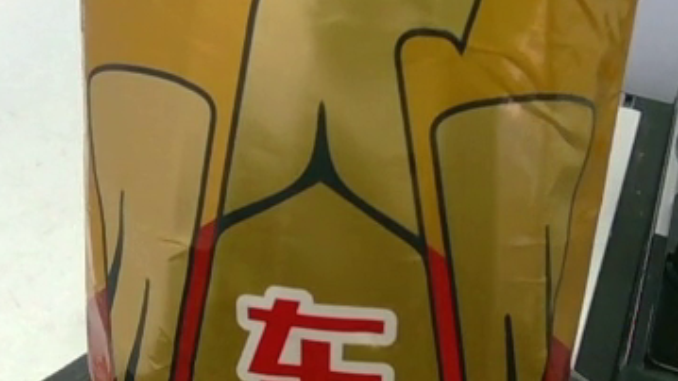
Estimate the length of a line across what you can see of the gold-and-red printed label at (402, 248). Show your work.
Real span ~ 5.7 cm
Edge pixels: (89, 248), (592, 248)
Span in the image = 592 - 89 = 503 px
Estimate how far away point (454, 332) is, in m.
0.084
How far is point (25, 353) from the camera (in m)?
0.541
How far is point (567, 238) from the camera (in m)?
0.088
